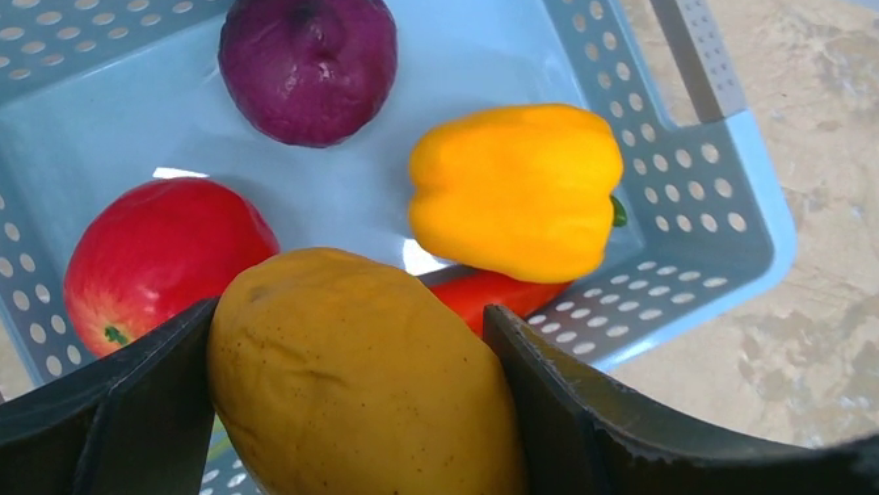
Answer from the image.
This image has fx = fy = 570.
Prompt: How far is the yellow plastic bell pepper from where the picture was taken? Report lengths in cm. No need to be exact. Reply in plain English.
Response: Measured from the camera, the yellow plastic bell pepper is 22cm away.

Prompt: Does the yellow plastic bell pepper measure less than 10cm from side to side?
Response: Yes.

Prompt: Find the depth of the red plastic apple. Report lengths in cm. No need to be exact. Reply in plain English.
Response: Relative to the camera, the red plastic apple sits at a depth of 20cm.

Prompt: Of the two, the purple plastic onion and the yellow-brown plastic mango, which is closest to the camera? Reply in plain English.
Response: In the comparison between the purple plastic onion and the yellow-brown plastic mango, the closer to the camera is the yellow-brown plastic mango.

